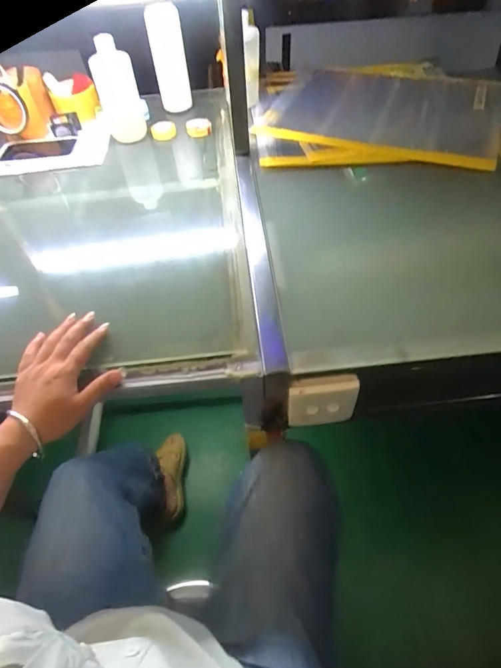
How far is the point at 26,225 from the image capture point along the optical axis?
816 millimetres

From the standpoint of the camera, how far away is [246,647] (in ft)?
1.417

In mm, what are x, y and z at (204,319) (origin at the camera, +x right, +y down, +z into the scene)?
(-109, -35, 962)

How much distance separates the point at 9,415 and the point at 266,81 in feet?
2.996

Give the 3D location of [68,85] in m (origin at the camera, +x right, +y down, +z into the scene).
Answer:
(-0.366, -0.500, 0.817)

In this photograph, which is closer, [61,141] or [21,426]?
[21,426]

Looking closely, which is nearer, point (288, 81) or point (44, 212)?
point (44, 212)

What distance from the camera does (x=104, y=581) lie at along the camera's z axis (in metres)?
0.542

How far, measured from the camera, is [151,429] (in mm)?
1278

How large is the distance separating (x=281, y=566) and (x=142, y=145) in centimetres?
78.0

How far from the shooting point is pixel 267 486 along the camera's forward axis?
1.811 ft

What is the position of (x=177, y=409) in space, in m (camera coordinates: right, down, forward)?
(-0.233, 0.239, 1.298)

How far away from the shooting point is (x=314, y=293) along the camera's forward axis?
1.907ft

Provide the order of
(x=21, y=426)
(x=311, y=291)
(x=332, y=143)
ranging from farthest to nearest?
(x=332, y=143) > (x=311, y=291) > (x=21, y=426)

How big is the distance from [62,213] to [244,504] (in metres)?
0.637

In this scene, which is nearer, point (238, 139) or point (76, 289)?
point (238, 139)

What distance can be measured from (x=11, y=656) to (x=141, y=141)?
843 mm

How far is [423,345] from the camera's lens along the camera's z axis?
19.31 inches

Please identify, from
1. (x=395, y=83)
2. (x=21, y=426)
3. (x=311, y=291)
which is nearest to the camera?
(x=21, y=426)

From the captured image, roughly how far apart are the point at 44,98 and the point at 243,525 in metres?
0.884

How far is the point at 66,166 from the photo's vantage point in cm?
77.2

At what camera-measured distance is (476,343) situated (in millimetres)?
494

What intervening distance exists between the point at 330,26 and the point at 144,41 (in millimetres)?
1293
